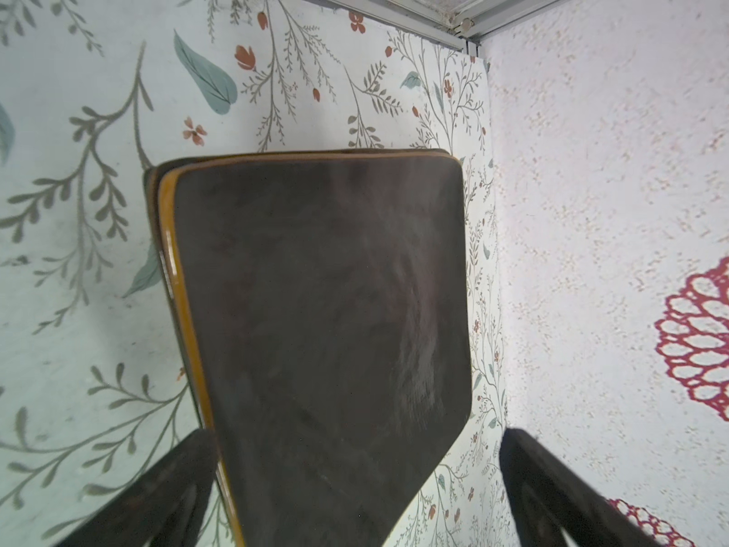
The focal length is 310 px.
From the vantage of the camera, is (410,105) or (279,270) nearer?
(279,270)

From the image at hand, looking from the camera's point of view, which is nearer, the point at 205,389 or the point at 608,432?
the point at 205,389

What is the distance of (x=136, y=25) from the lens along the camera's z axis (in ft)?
0.413

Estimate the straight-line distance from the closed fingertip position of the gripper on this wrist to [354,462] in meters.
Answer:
0.077

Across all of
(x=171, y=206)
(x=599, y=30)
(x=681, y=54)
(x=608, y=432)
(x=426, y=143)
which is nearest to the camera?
(x=171, y=206)

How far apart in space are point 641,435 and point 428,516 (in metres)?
0.337

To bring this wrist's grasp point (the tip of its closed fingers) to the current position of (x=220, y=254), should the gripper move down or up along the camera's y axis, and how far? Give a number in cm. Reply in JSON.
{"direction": "up", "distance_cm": 5.6}

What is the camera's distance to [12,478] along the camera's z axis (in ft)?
0.352

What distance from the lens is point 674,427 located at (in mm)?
409

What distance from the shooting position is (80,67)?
0.114m

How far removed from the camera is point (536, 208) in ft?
1.424

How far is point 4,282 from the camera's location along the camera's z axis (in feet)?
0.338

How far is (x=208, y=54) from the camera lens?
0.147 meters

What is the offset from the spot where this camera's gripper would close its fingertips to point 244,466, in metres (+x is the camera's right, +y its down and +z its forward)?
(-0.041, 0.015, 0.016)

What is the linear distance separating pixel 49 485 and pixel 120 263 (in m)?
0.082

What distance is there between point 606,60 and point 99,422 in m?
0.520

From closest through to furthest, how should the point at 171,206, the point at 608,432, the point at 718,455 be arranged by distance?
1. the point at 171,206
2. the point at 718,455
3. the point at 608,432

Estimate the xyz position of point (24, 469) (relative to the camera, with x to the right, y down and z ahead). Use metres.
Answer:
(-0.124, 0.067, 0.109)

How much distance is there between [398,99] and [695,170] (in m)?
0.329

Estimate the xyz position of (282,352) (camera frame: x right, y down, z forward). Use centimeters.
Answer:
(-3.3, 2.9, 12.2)

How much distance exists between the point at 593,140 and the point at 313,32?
358 millimetres

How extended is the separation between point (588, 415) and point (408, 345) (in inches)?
17.82

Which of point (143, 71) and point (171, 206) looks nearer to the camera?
point (171, 206)

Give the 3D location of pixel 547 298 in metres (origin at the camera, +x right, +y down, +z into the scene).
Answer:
(0.272, 0.035, 0.461)

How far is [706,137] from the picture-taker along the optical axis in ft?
1.039

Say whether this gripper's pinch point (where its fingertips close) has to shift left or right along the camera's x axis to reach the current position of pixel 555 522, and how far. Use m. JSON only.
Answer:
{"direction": "right", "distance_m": 0.048}

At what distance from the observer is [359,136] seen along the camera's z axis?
0.736 ft
